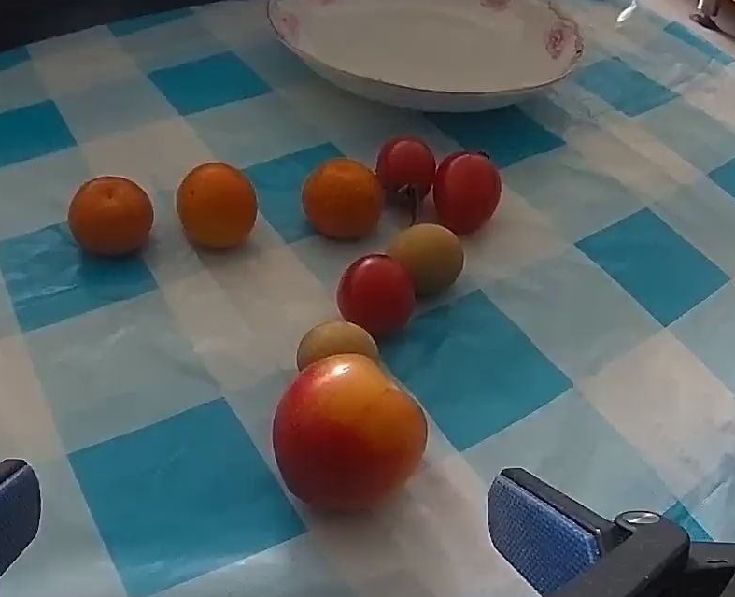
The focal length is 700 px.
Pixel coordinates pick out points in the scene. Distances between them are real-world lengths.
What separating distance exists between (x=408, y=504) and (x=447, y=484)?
0.014 metres

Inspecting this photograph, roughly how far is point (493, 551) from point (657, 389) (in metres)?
0.090

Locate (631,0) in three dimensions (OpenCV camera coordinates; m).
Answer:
(0.191, -0.207, 0.436)

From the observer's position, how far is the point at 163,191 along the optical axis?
27.8 centimetres

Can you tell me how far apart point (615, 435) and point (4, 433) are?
0.634 ft

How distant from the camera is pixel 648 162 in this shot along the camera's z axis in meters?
0.325

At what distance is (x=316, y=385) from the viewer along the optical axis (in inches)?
6.92

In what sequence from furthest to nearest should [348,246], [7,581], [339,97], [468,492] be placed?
1. [339,97]
2. [348,246]
3. [468,492]
4. [7,581]

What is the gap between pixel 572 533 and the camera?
0.107 m

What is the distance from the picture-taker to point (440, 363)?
231 mm

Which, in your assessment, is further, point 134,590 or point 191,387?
point 191,387

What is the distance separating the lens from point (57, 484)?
0.180 metres

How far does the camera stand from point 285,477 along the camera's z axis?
0.183m

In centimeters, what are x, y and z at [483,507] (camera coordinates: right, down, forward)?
(3.4, 6.0, 19.4)

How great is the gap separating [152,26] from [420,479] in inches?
12.64

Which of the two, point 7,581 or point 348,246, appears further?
point 348,246

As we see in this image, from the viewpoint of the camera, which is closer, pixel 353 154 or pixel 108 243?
pixel 108 243

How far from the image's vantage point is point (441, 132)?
12.86 inches

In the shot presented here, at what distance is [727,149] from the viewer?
1.108 feet

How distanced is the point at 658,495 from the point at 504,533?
97 millimetres

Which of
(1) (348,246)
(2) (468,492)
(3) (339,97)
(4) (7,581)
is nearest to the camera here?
(4) (7,581)

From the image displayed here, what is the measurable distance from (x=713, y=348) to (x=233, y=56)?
28.2 centimetres

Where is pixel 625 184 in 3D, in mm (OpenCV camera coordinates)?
(123, -53, 312)
